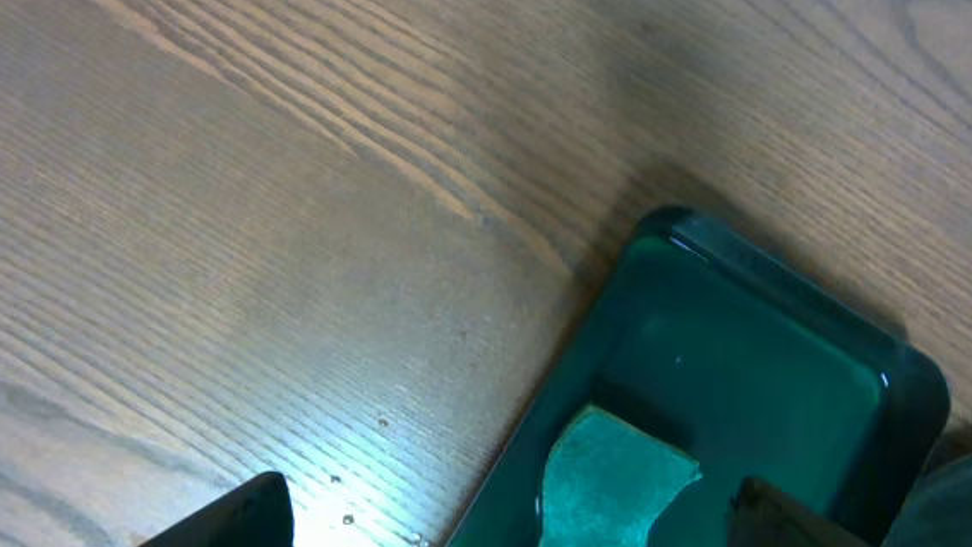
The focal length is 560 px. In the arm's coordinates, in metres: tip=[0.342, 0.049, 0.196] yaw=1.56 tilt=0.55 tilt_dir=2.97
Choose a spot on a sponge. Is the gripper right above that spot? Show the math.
Sponge: pixel (602, 503)
Spot straight below the gripper: (470, 401)
Gap right in the picture ≈ 0.065 m
Gap up in the picture ≈ -0.046 m
Picture right, in the arm's axes = (cos(yaw), sin(yaw)) = (cos(1.56), sin(1.56)) = (0.011, 1.000)
Picture up, in the arm's axes = (-sin(yaw), cos(yaw)) = (-1.000, 0.011)
Move = gap right * picture right + gap up * picture up = 0.065 * (0.011, 1.000) + (-0.046) * (-1.000, 0.011) = (0.047, 0.064) m
Goal = tip + move = (0.342, 0.049) + (0.047, 0.064) = (0.389, 0.113) m
Length of the move = sqrt(0.047^2 + 0.064^2) = 0.079 m
Lined up (within 0.02 m)? 0.079 >= 0.02, so no
